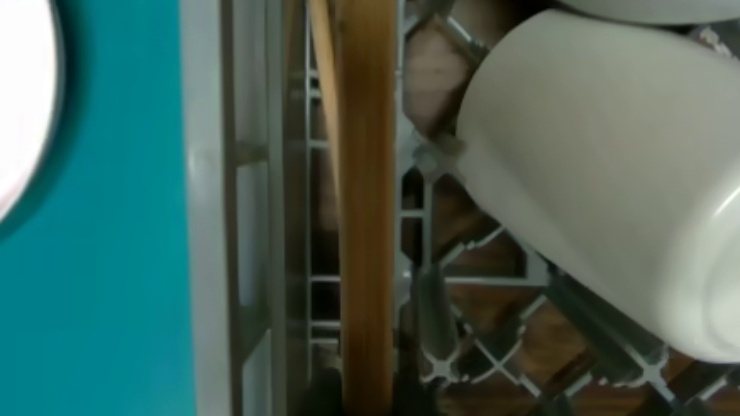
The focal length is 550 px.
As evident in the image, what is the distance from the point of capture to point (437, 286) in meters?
0.196

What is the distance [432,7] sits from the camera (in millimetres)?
191

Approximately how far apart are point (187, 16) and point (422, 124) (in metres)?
0.115

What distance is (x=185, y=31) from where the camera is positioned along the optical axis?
0.121 meters

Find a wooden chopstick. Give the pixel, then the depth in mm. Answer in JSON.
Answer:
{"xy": [366, 153], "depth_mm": 70}

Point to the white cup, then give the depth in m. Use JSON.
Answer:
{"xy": [674, 186], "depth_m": 0.104}

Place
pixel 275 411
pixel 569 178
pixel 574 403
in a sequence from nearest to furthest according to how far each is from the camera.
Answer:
pixel 569 178, pixel 275 411, pixel 574 403

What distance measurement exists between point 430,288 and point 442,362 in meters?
0.048

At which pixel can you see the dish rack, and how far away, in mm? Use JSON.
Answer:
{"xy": [505, 408], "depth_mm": 227}

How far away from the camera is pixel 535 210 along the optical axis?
138 mm

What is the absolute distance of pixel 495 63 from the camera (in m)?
0.156

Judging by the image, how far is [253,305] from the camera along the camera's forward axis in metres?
0.154

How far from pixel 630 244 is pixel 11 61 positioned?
23.4cm

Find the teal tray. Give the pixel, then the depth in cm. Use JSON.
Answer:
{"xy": [83, 372], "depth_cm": 24.5}

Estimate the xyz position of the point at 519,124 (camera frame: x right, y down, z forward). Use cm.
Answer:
(3.8, -2.2, 14.1)

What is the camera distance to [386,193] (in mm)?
73

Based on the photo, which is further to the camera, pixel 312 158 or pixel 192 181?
pixel 312 158

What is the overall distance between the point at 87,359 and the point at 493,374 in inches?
6.98

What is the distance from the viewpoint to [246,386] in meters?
0.147

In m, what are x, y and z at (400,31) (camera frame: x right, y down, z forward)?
(0.011, -0.064, 0.199)

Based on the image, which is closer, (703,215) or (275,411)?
(703,215)
